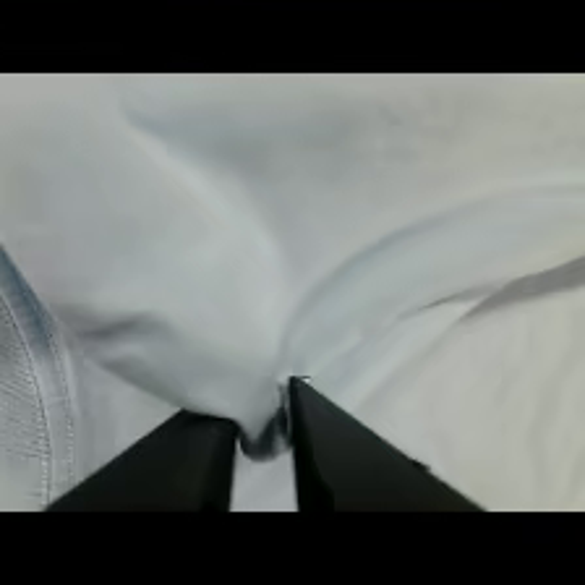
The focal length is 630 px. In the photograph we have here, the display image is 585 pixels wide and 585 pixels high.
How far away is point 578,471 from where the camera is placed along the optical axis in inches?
11.22
